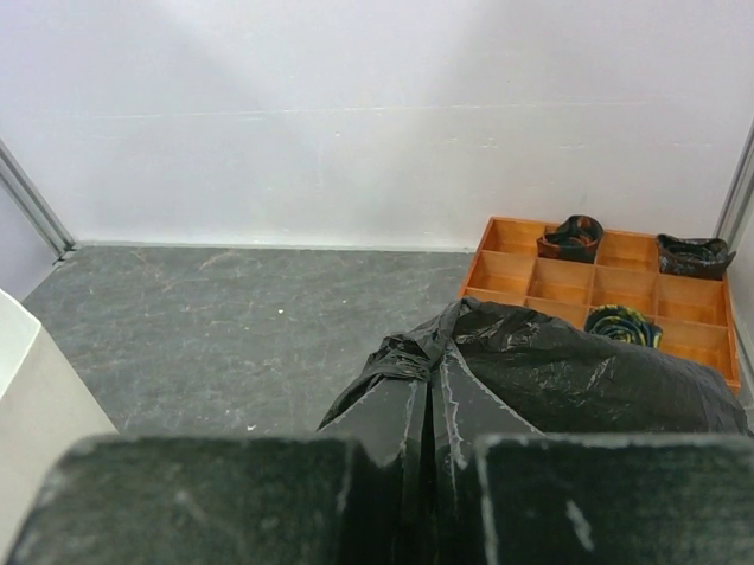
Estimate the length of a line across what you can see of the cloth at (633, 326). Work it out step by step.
True span ≈ 8.5 cm
Opposite edges: (590, 315), (661, 334)
Span in pixels = √((661 - 590)² + (334 - 315)²) = 73 px
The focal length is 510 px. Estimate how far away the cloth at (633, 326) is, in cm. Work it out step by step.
Distance from the camera = focal length · true span / span in pixels = 510 · 8.5 / 73 = 59.4 cm
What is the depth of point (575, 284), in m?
0.741
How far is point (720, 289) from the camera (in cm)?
66.8
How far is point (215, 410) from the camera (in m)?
0.653
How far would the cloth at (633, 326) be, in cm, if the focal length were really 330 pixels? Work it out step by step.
Distance from the camera = focal length · true span / span in pixels = 330 · 8.5 / 73 = 38.4 cm
